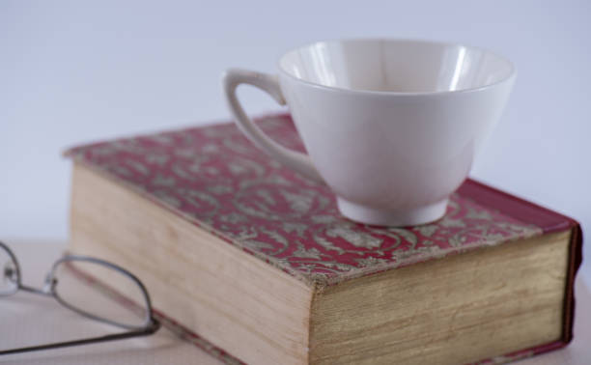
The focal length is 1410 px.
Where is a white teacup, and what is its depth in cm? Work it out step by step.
Position in the image: (382, 120)
Edges: (232, 111), (492, 123)
Apparent span = √((492 - 232)² + (123 - 111)²) = 260 px
Physical span ≈ 10.0 cm
Distance = focal length · physical span / apparent span = 1410 · 10.0 / 260 = 54.2 cm
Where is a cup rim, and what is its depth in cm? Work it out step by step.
Position in the image: (398, 93)
Edges: (276, 64), (516, 70)
Apparent span = √((516 - 276)² + (70 - 64)²) = 240 px
Physical span ≈ 9.2 cm
Distance = focal length · physical span / apparent span = 1410 · 9.2 / 240 = 54.0 cm
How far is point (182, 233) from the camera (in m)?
0.566
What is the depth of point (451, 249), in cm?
52.9
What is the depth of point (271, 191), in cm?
59.7
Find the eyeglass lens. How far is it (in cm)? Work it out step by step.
Position in the image: (101, 293)
Edges: (53, 271), (149, 315)
Apparent span = √((149 - 53)² + (315 - 271)²) = 106 px
Physical span ≈ 4.6 cm
Distance = focal length · physical span / apparent span = 1410 · 4.6 / 106 = 61.2 cm
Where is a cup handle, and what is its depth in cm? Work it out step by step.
Position in the image: (254, 129)
Edges: (230, 70), (323, 182)
Apparent span = √((323 - 230)² + (182 - 70)²) = 146 px
Physical span ≈ 5.9 cm
Distance = focal length · physical span / apparent span = 1410 · 5.9 / 146 = 57.0 cm
